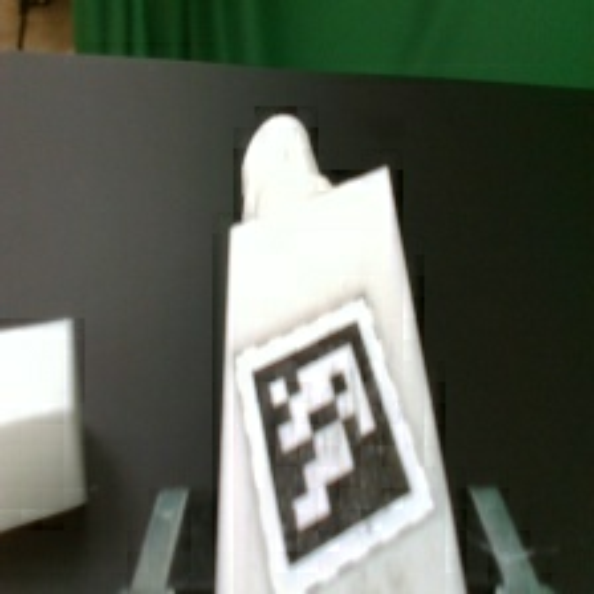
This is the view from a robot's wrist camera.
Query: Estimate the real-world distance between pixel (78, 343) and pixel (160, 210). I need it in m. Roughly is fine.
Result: 0.05
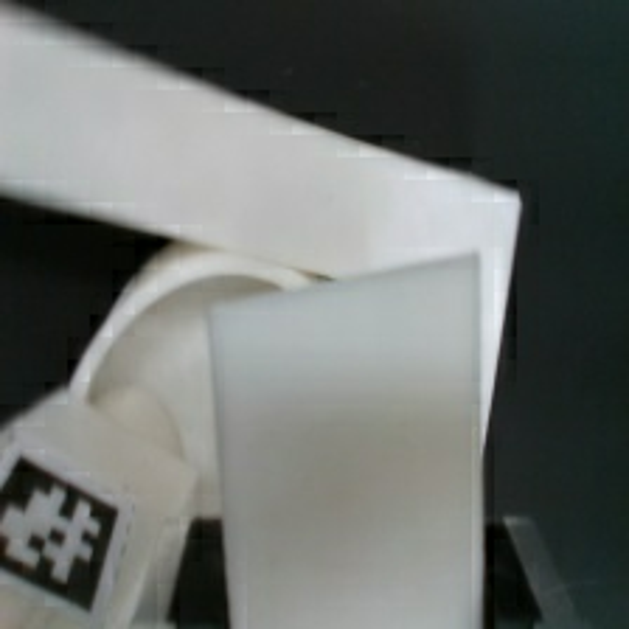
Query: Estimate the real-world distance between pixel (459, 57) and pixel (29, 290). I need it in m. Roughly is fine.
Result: 0.14
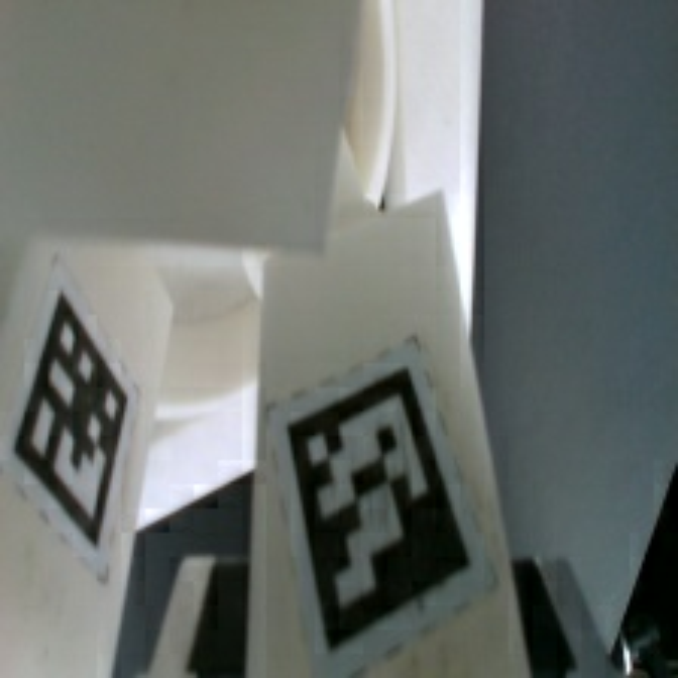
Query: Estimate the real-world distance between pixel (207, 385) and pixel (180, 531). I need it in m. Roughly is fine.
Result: 0.08
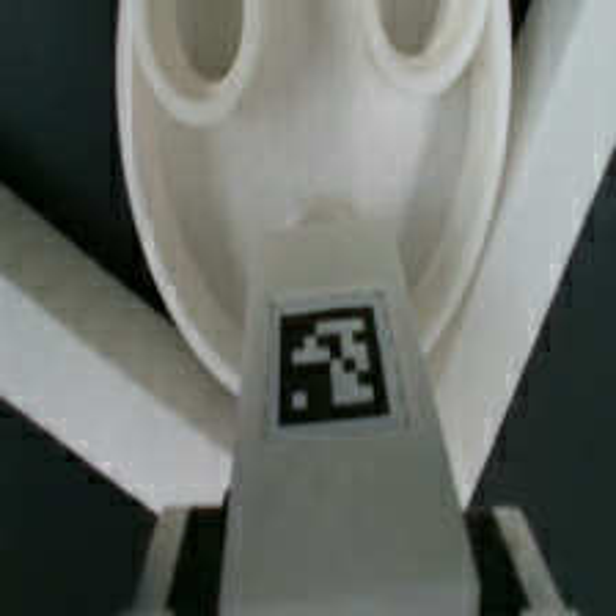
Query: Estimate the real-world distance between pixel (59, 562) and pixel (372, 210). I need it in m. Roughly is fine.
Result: 0.14
